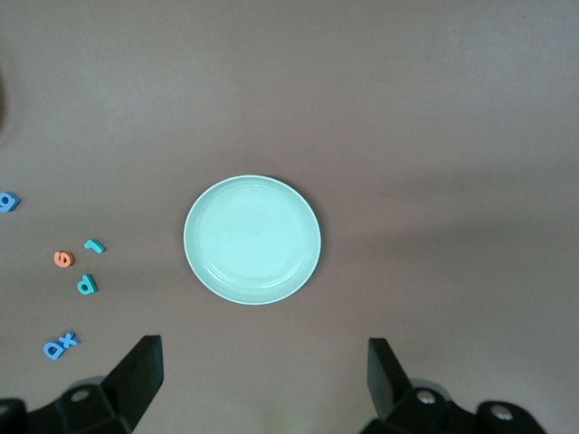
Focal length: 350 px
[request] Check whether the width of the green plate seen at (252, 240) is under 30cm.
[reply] yep
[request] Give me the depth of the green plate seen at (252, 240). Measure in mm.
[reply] Its depth is about 530mm.
